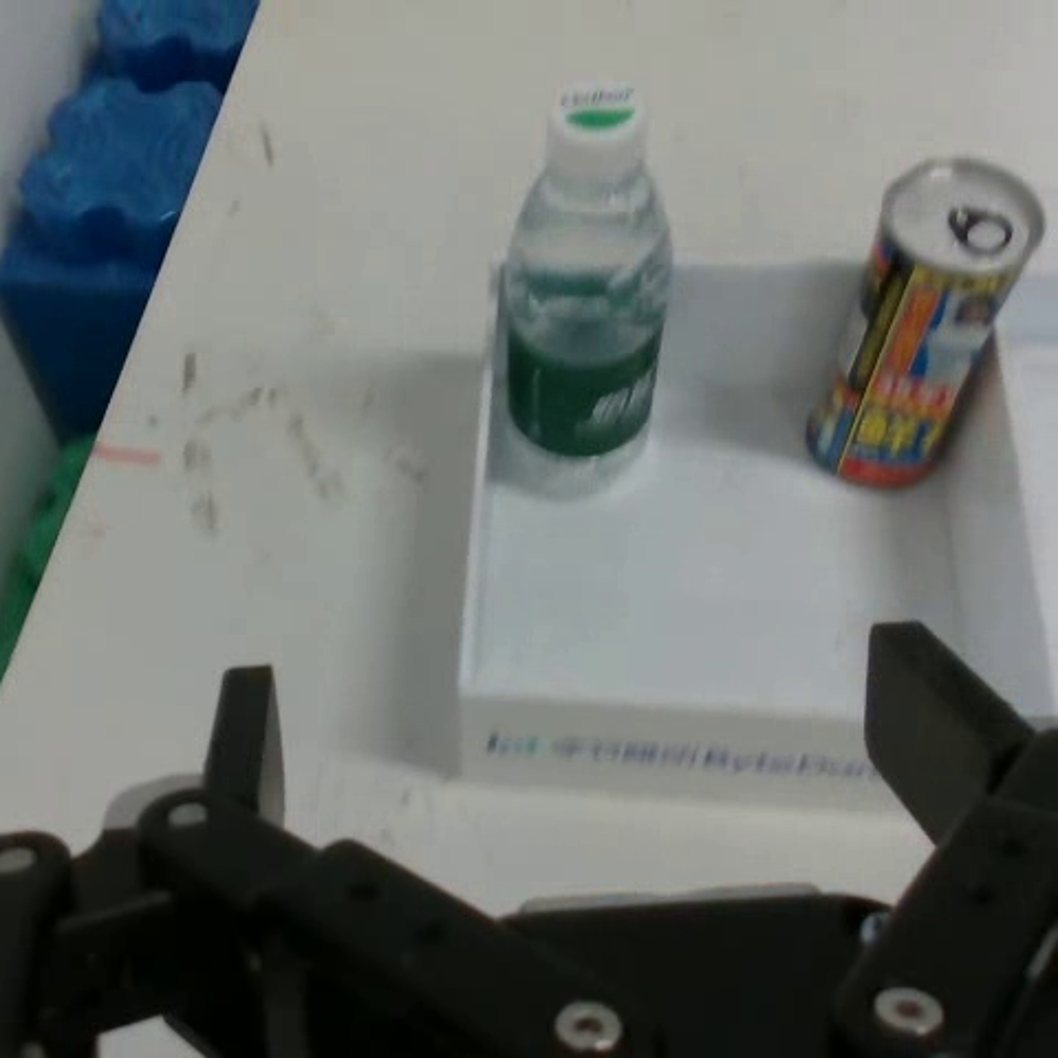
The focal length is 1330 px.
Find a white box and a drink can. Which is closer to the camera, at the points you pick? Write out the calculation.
White box: pixel (706, 598), depth ≈ 53.8 cm
Drink can: pixel (926, 320), depth ≈ 47.4 cm
Comparison: 47.4 < 53.8
Answer: drink can
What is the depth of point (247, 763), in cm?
15.0
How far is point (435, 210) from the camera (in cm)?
67.5
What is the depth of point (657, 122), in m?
0.696
